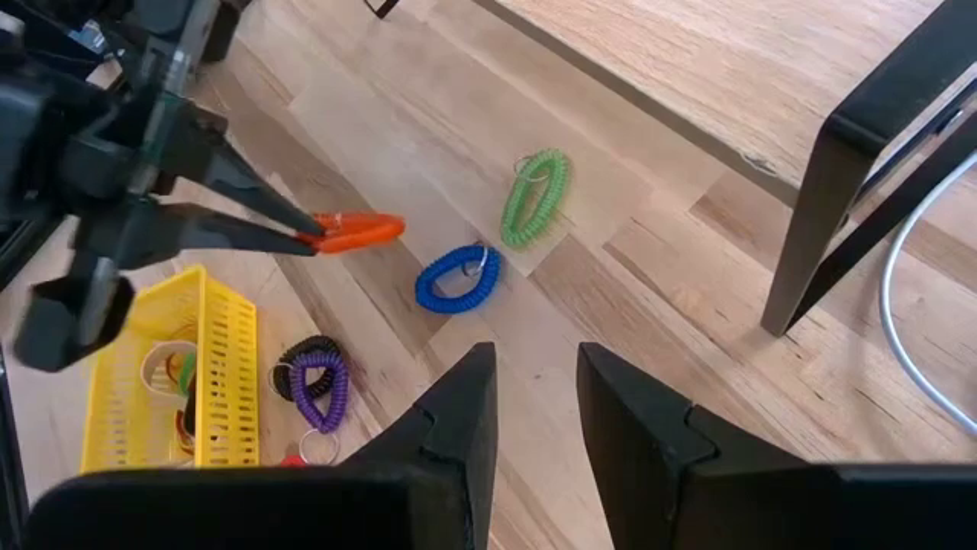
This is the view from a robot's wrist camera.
Is the tool center point of the end effector to the left of the blue coil located at (466, 254)? Answer: no
Taking the purple coil located at (316, 359) as the fixed target, in which direction, right or left, must the blue coil located at (466, 254) travel within the frame? Answer: left
In the frame, is the green coil located at (547, 165) to the right or to the left of the purple coil located at (316, 359)? Answer: right
Is a 40 cm forward movement of the gripper going to overshoot the green coil located at (547, 165) with the fingertips? Answer: yes
